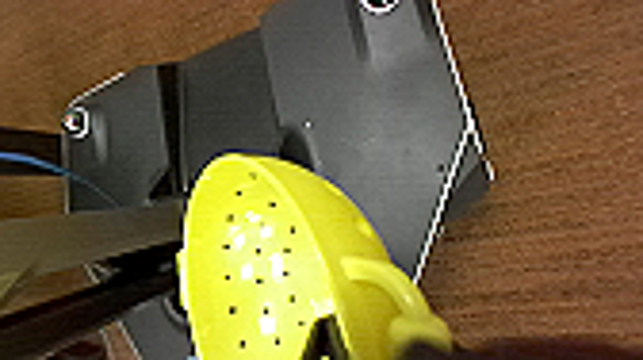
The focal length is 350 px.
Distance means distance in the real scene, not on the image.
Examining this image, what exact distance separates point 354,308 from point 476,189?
1.222ft

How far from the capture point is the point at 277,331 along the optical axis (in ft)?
0.65

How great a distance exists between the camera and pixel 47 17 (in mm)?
1008

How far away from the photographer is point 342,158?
43.1 cm

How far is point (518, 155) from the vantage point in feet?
1.97

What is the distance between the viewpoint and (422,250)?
0.38m

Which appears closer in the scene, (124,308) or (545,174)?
(124,308)

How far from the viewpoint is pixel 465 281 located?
645 mm

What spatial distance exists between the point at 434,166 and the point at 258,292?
0.26 metres

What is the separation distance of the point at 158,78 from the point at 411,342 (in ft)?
1.92

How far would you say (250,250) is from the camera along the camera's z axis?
209 mm

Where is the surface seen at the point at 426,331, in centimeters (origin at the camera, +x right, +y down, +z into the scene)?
(3.3, 4.7, 10.6)

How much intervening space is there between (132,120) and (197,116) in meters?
0.11

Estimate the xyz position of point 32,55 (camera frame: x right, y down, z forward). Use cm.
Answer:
(-86.4, -37.4, 103.5)

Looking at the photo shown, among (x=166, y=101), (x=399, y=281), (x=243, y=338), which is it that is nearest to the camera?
(x=399, y=281)

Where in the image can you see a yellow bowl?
(273, 270)

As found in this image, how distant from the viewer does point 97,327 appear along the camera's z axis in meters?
0.22

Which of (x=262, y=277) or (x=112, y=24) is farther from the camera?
(x=112, y=24)
